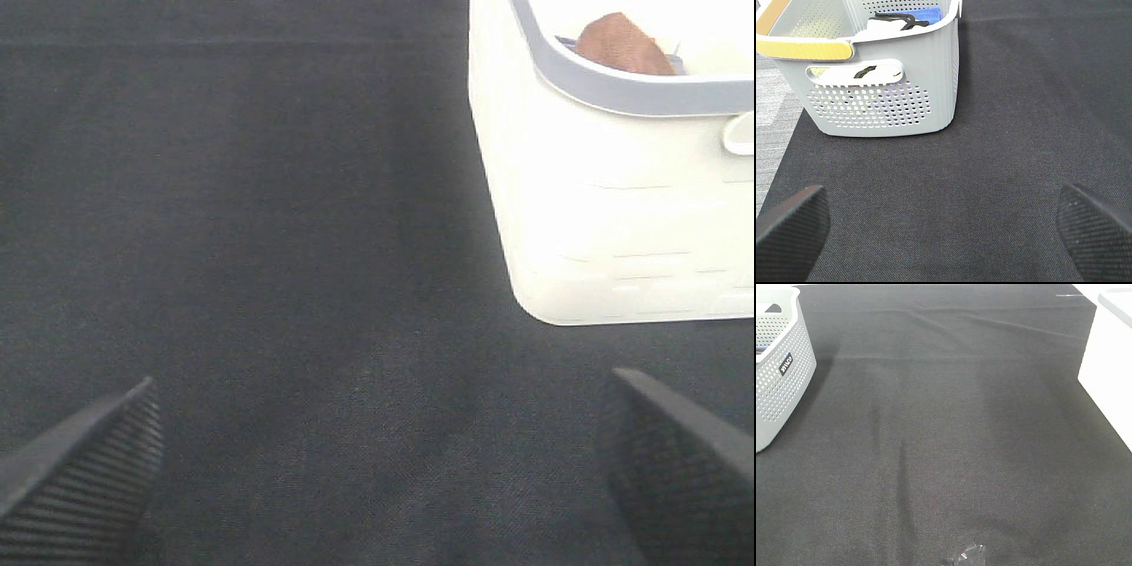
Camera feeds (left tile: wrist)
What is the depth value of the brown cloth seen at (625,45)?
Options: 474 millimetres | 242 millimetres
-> 474 millimetres
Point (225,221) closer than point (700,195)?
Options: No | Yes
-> No
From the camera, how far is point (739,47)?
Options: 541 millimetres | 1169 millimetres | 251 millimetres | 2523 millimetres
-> 541 millimetres
